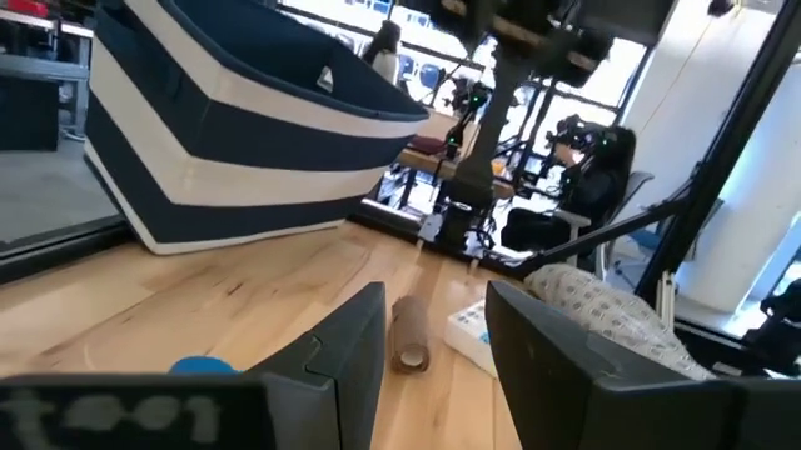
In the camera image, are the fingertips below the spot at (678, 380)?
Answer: no
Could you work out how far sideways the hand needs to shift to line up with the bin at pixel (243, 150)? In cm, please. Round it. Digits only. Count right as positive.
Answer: -16
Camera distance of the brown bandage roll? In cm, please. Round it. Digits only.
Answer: 44
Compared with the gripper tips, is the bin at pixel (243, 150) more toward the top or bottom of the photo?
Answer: top
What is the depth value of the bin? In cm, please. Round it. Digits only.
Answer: 37
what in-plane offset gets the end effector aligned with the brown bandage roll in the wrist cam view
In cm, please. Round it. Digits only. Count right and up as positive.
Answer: 0, -19
